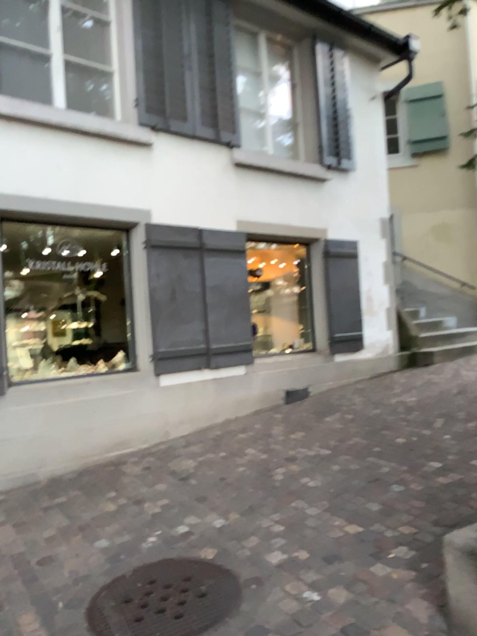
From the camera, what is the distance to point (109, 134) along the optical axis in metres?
4.62

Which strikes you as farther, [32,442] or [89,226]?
[89,226]

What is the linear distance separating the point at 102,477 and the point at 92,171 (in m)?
2.58

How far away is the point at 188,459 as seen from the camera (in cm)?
435

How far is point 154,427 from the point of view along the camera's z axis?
488 centimetres

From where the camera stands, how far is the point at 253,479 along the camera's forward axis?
151 inches

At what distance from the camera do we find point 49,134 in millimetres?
4414

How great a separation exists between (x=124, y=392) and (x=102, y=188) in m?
1.83

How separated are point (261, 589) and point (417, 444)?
2.15m

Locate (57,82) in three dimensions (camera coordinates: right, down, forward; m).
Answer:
(-1.48, -1.88, 4.34)

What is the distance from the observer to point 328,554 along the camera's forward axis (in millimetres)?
2695

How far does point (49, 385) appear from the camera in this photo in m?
4.31

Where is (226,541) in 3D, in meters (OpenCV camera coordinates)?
(-0.06, 1.28, 2.94)

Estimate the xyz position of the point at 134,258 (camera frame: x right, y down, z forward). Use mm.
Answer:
(-952, -486, 4875)

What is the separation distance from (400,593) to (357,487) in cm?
122

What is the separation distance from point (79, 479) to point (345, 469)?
6.67ft

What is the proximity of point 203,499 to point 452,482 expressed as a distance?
1625 mm

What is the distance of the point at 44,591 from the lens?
8.29 ft

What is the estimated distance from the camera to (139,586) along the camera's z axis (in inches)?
99.7
